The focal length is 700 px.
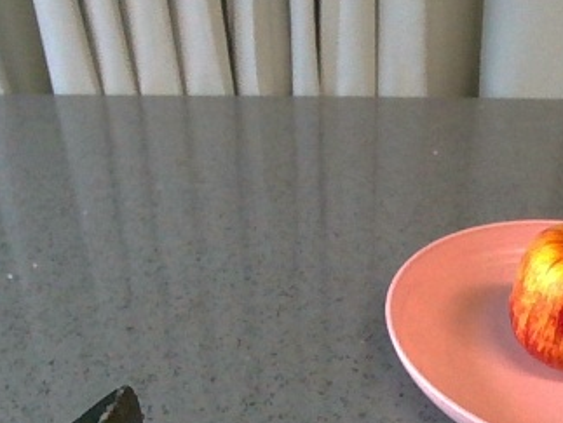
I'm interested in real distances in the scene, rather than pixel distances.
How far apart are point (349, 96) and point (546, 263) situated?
1.559 ft

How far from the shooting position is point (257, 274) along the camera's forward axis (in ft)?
1.396

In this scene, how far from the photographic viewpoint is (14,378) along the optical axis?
0.349 m

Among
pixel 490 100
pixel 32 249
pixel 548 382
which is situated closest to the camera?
pixel 548 382

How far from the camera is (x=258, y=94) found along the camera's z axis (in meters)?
0.752

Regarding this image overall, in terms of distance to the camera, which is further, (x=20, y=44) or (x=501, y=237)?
(x=20, y=44)

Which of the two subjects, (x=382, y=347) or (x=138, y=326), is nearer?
(x=382, y=347)

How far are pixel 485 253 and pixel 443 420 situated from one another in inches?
5.12

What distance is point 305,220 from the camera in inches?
19.31

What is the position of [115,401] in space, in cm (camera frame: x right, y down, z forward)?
(-2.1, 2.5, 9.2)

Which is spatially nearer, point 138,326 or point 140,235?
point 138,326

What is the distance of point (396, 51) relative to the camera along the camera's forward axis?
27.94 inches

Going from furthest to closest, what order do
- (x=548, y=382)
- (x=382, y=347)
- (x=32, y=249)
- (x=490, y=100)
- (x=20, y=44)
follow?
(x=20, y=44)
(x=490, y=100)
(x=32, y=249)
(x=382, y=347)
(x=548, y=382)

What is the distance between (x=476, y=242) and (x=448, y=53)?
0.382 m

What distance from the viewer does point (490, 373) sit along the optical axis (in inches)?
12.58

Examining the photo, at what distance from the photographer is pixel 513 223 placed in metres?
0.408

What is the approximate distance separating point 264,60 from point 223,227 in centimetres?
29.6

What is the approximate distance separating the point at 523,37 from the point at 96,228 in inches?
18.06

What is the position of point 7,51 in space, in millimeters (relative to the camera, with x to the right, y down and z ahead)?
(-288, -169, 783)

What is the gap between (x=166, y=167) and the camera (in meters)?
0.591

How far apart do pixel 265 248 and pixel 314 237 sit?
1.34 inches

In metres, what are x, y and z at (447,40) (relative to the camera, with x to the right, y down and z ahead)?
(0.173, -0.178, 0.720)

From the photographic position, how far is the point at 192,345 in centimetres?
36.3
